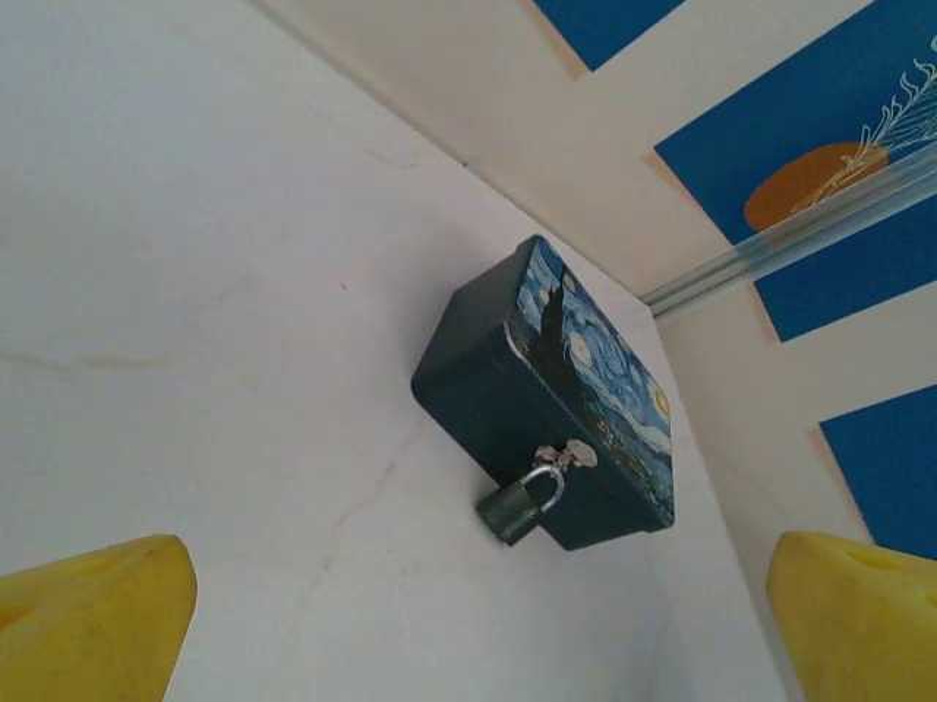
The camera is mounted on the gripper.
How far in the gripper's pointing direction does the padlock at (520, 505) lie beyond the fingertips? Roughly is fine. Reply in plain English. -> Along where the gripper points, the separation between its tips and the padlock at (520, 505) is 7 in.
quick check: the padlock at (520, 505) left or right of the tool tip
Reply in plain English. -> With the gripper as reference, the padlock at (520, 505) sits to the right.
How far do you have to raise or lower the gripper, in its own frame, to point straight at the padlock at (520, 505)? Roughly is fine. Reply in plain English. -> The TCP, moving up or down in the tool frame to center on the padlock at (520, 505), needs to go 6 in down.
